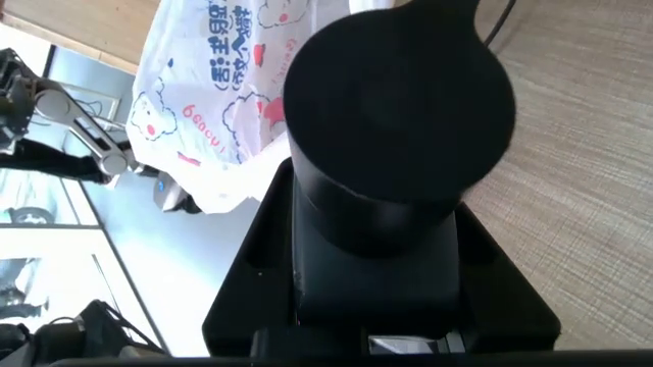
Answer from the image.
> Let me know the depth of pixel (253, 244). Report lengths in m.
0.087
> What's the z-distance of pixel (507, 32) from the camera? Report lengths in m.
0.282
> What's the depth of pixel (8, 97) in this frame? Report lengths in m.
1.004
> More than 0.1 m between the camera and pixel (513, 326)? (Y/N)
N.
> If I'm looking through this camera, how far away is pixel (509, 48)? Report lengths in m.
0.280
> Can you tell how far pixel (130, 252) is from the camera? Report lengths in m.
2.339
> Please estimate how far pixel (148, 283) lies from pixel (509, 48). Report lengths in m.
2.400
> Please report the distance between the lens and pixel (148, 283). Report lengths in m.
2.127
